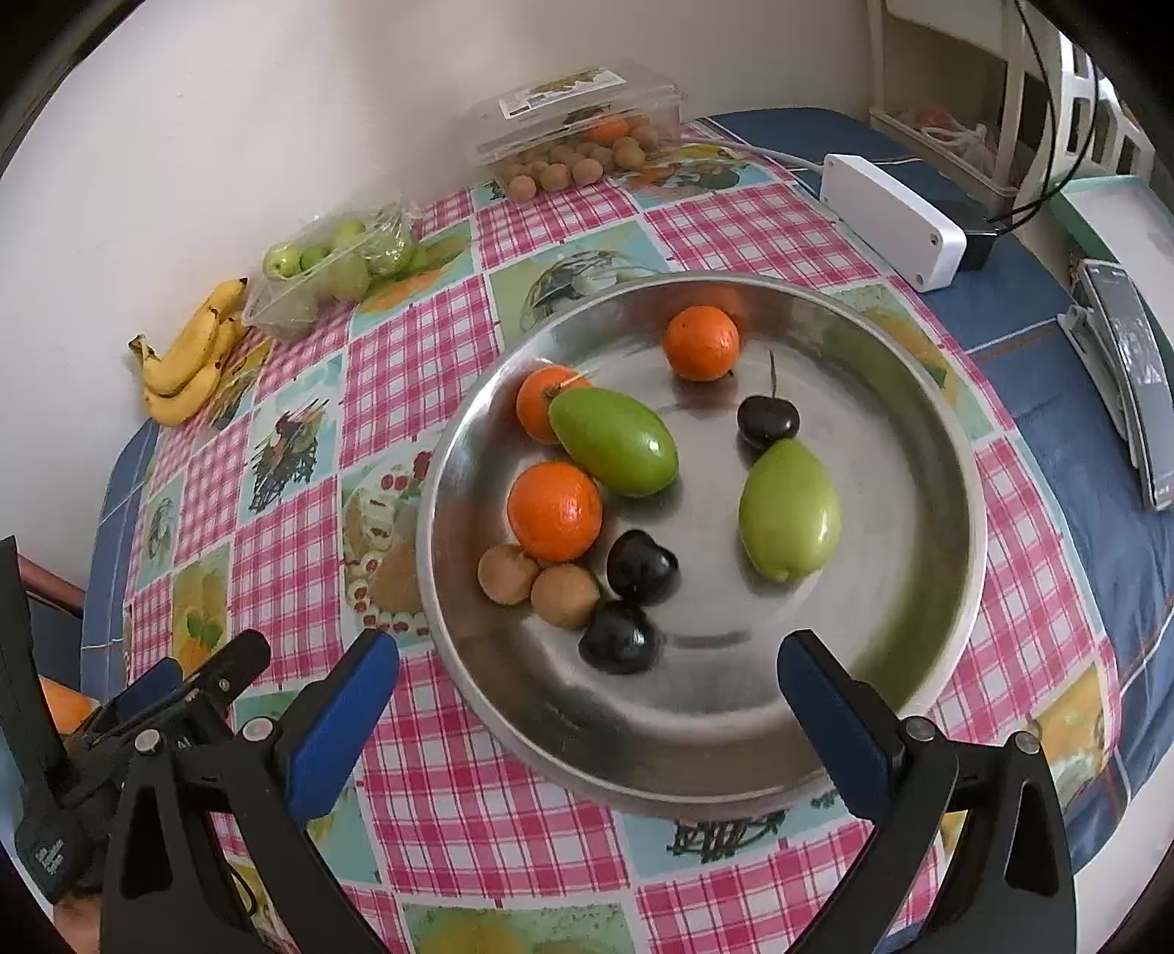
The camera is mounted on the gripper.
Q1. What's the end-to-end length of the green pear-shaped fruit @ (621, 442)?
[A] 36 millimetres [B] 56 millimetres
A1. B

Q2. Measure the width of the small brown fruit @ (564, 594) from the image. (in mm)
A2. 25 millimetres

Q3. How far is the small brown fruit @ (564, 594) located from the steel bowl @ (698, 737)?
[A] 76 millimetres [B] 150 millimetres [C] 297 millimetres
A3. A

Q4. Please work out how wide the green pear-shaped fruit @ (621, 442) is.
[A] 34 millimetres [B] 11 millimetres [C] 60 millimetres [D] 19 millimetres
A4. A

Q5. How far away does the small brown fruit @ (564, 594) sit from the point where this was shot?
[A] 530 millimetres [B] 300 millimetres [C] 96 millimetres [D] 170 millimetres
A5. D

